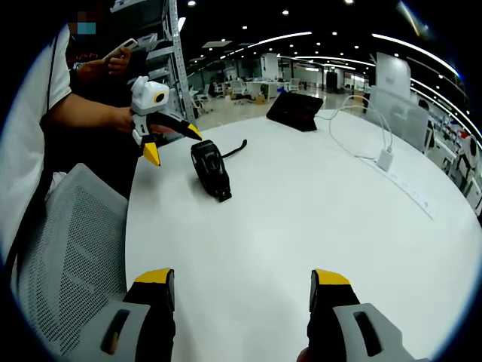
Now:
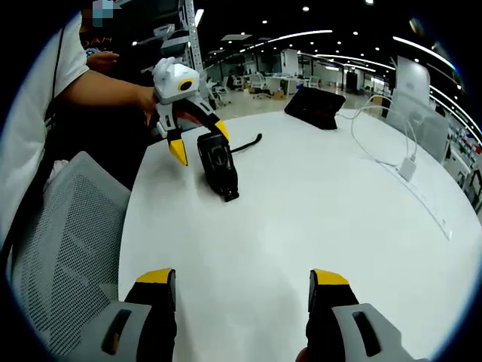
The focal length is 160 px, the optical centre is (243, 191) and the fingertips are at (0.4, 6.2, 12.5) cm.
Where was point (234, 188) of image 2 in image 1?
[227, 190]
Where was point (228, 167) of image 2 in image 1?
[220, 171]
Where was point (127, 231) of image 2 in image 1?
[128, 239]
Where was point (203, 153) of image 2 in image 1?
[198, 160]
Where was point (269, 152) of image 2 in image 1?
[256, 156]
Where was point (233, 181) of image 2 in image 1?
[225, 183]
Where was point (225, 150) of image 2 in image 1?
[217, 156]
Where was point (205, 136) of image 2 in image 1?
[198, 144]
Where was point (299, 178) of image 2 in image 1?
[284, 177]
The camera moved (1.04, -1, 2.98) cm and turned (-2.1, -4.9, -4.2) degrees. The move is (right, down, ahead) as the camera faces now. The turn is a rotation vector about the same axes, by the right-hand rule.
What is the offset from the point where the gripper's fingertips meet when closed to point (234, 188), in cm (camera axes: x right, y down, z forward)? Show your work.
Same point in image 1: (227, 190)
Lens distortion: small
With the camera's turn undone = (227, 190) rotated by (2.1, 4.9, 4.2) degrees = (241, 183)
Shift in x = 241 - 234 = 7 px, too small to triangulate
Estimated depth ~ 25.0 cm
Right of the camera = (x - centre x) * depth / focal length = (234 - 243) * 25.0 / 160 = -1.4 cm
Down from the camera = (y - centre y) * depth / focal length = (188 - 191) * 25.0 / 160 = -0.5 cm
Offset = (right, down, depth) - fingertips = (-1.4, -0.5, 25.0) - (0.4, 6.2, 12.5) = (-1.8, -6.7, 12.5) cm
Between the fingers? no
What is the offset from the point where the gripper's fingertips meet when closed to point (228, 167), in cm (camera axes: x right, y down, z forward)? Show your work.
Same point in image 1: (220, 171)
Lens distortion: small
With the camera's turn undone = (220, 171) rotated by (2.1, 4.9, 4.2) degrees = (235, 164)
Shift in x = 235 - 228 = 7 px, too small to triangulate
Estimated depth ~ 23.7 cm
Right of the camera = (x - centre x) * depth / focal length = (228 - 243) * 23.7 / 160 = -2.2 cm
Down from the camera = (y - centre y) * depth / focal length = (167 - 191) * 23.7 / 160 = -3.6 cm
Offset = (right, down, depth) - fingertips = (-2.2, -3.6, 23.7) - (0.4, 6.2, 12.5) = (-2.6, -9.8, 11.2) cm
Between the fingers? no
